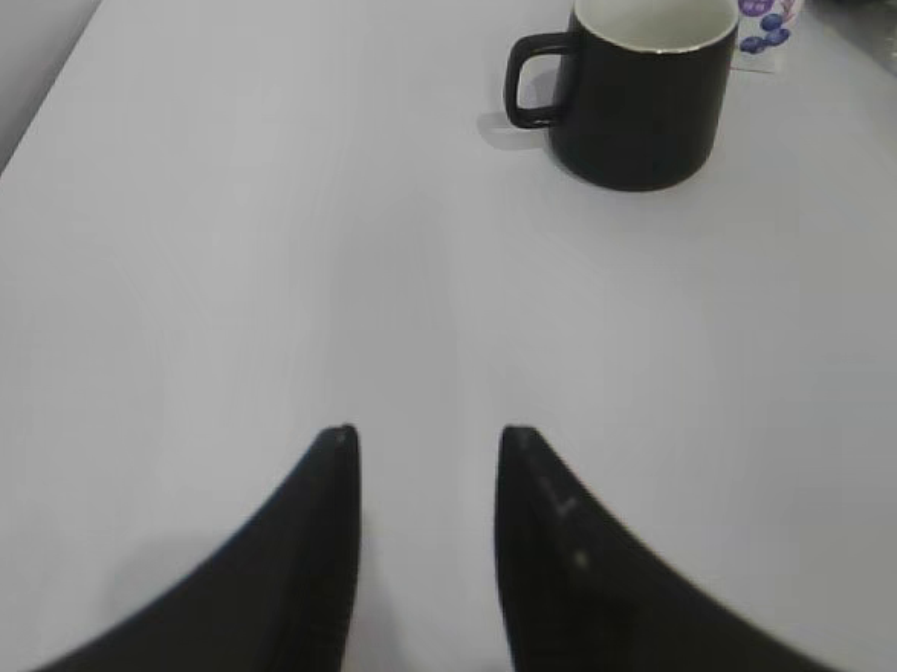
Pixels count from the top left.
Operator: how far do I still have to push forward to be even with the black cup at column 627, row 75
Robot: 27.5 cm.
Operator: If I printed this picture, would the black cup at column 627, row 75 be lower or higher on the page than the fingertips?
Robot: Higher.
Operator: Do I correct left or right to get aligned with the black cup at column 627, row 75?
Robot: Right.
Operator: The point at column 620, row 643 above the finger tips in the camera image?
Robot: No.
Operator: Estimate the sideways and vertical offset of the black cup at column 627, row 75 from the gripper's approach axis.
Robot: 10.0 cm to the right; 3.8 cm up.
